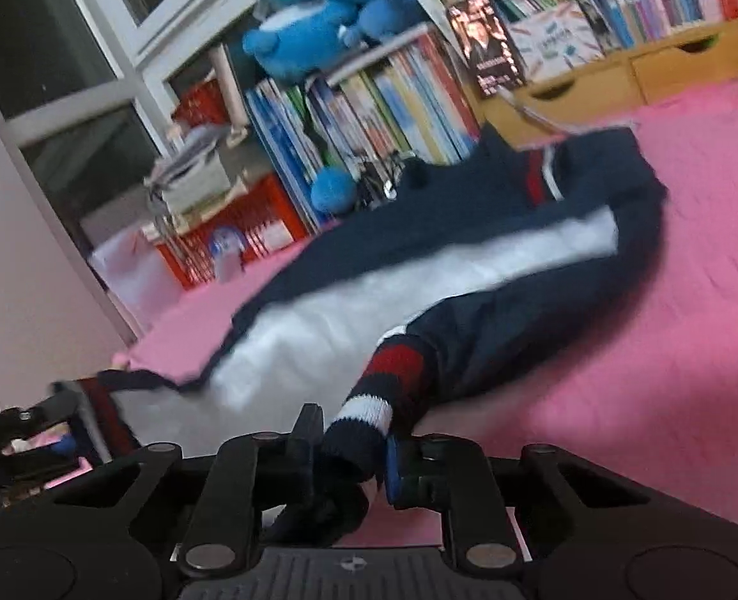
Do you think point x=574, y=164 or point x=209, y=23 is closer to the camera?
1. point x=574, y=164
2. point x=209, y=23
1.
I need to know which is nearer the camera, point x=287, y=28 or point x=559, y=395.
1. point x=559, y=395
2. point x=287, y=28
1.
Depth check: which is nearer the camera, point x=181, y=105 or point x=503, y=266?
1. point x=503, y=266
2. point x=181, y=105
1.
